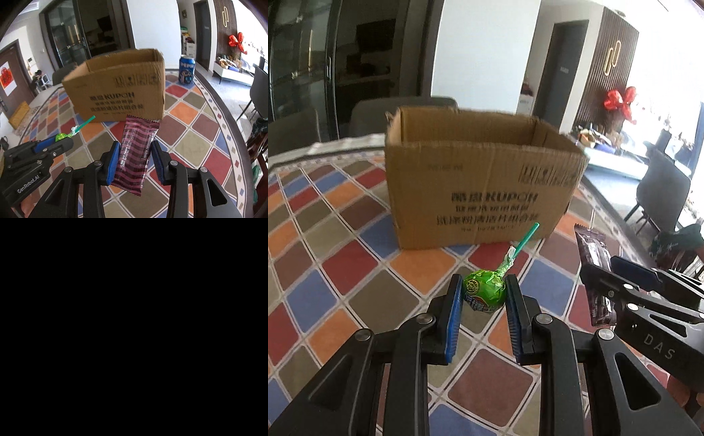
(1) In the actual world, the cardboard box located at (117,94) is how far from the Pepsi can located at (186,70)?
Solution: 27.5 cm
(2) Quick one: depth of the Pepsi can located at (186,70)?
Solution: 31.6 cm
(3) how far between the maroon snack bar located at (136,151) and pixel (203,187)
Solution: 7.8 cm
(4) Give me the depth of pixel (214,158).
Solution: 16.0 cm
(5) Not the pixel distance, the real one: how far is pixel (214,158) from pixel (106,201)?
Solution: 23.7 cm
(6) Next, the distance between pixel (87,172) and pixel (210,70).
Solution: 288.6 cm
(7) Along the viewing direction, how far away is the maroon snack bar located at (136,151)?
Solution: 10.8 cm
